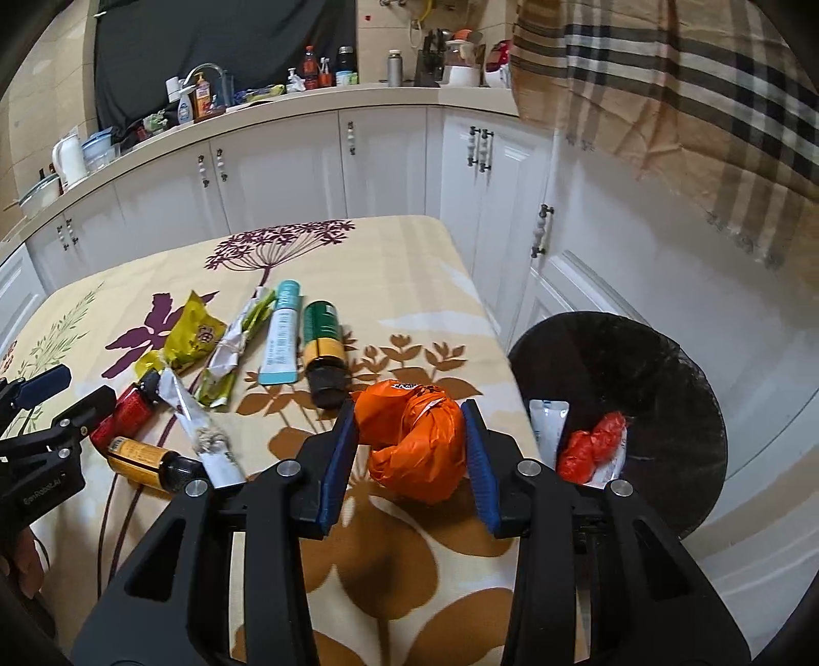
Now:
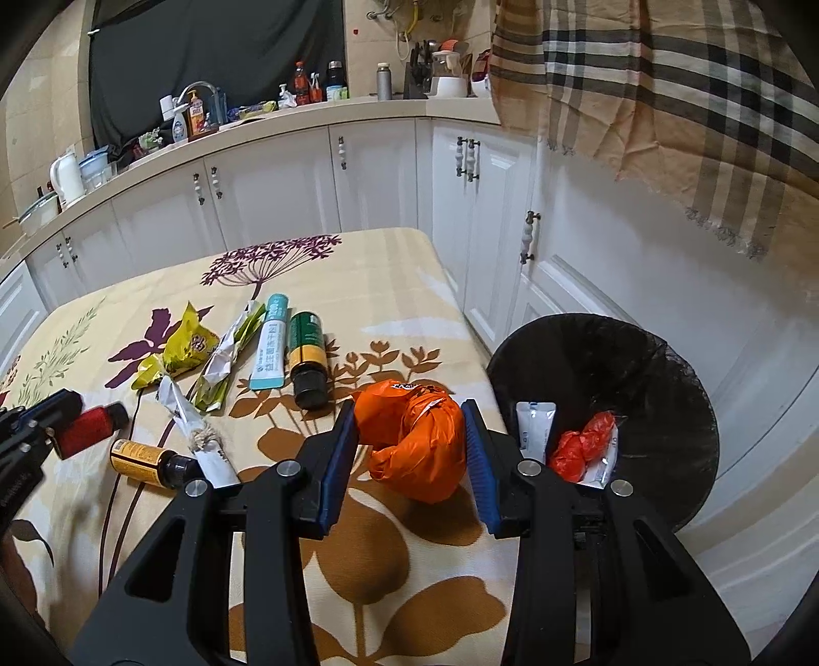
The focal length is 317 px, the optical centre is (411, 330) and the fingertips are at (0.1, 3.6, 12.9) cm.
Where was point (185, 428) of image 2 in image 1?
[189, 426]
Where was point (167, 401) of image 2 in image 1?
[168, 396]
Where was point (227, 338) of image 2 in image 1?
[234, 328]
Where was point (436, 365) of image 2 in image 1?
[462, 362]
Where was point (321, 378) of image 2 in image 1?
[338, 375]
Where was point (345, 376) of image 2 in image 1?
[364, 372]
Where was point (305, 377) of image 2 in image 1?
[322, 373]
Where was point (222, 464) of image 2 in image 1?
[230, 468]
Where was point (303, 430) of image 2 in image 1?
[318, 430]
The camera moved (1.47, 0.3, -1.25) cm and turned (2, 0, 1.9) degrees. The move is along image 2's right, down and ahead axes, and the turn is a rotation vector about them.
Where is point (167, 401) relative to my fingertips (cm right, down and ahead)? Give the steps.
In image 1: (168, 396)
Lens distortion: too large to triangulate
Estimated depth ~ 15.5 cm
Right of the camera ~ -15.7 cm
Down from the camera ~ 4.6 cm
Offset = (right, down, depth) - fingertips = (-15.7, 4.6, 15.5) - (0.1, 3.6, 12.9) = (-15.8, 1.0, 2.6) cm
Would closing now pinch that exact spot? no
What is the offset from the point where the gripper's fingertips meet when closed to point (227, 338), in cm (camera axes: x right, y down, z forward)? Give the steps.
In image 1: (234, 328)
Lens distortion: too large to triangulate
Estimated depth ~ 19.8 cm
Right of the camera ~ -13.1 cm
Down from the camera ~ 0.6 cm
Offset = (right, down, depth) - fingertips = (-13.1, 0.6, 19.8) - (0.1, 3.6, 12.9) = (-13.2, -3.0, 6.9) cm
Would closing now pinch that exact spot? no
